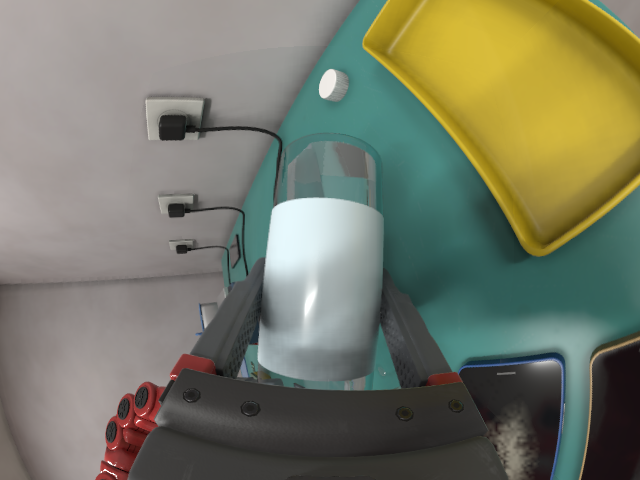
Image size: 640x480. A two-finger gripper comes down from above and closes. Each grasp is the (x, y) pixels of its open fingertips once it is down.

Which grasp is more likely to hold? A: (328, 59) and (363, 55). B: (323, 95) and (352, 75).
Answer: B

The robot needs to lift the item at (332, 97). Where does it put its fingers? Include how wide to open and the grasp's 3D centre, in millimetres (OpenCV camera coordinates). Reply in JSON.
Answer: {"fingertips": [[329, 110], [344, 62]], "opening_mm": 56, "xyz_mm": [18, -160, 223]}

